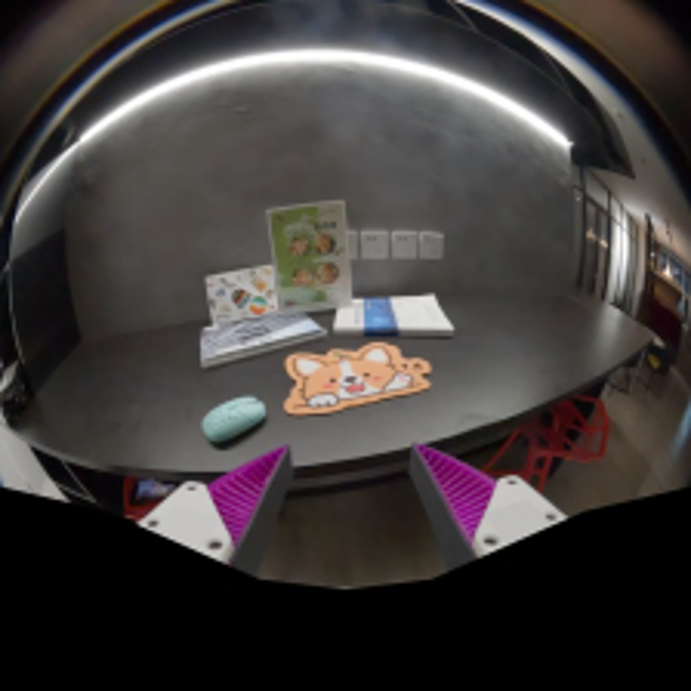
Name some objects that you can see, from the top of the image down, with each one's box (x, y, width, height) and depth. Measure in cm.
- white wall socket: [361, 228, 28, 31], 81.0 cm
- white wall socket: [392, 228, 28, 31], 82.7 cm
- white wall socket: [420, 231, 24, 28], 83.4 cm
- white patterned card: [207, 265, 71, 59], 74.9 cm
- white paper stack: [333, 293, 120, 43], 70.7 cm
- white paper stack: [201, 315, 126, 52], 60.6 cm
- corgi mouse pad: [284, 342, 148, 74], 48.2 cm
- teal computer mouse: [201, 398, 64, 46], 34.2 cm

